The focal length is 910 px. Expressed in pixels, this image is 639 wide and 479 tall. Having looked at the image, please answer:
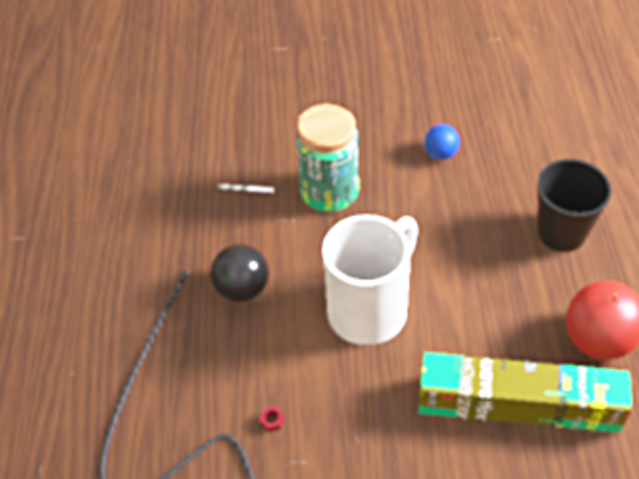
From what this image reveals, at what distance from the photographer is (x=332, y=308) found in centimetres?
86.9

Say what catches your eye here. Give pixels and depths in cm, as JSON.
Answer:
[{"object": "ball", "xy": [240, 272], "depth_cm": 88.3}, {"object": "box", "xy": [524, 392], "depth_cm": 79.6}, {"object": "mug", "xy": [368, 260], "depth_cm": 90.2}]

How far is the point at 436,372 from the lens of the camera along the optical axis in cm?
81.3

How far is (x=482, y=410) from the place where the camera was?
817mm

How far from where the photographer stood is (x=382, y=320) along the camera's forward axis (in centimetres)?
85.6

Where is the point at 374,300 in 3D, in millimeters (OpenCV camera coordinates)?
(50, 55, 825)

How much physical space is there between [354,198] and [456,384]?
26.6 cm

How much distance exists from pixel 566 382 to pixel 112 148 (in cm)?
56.8

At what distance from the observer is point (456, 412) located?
2.713 feet

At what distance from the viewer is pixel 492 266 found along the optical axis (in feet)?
3.070

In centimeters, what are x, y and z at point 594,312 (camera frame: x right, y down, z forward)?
(25.4, 6.8, 82.0)

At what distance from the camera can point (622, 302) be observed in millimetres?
820

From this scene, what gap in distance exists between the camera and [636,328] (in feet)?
2.678

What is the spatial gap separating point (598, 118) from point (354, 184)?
1.052 feet
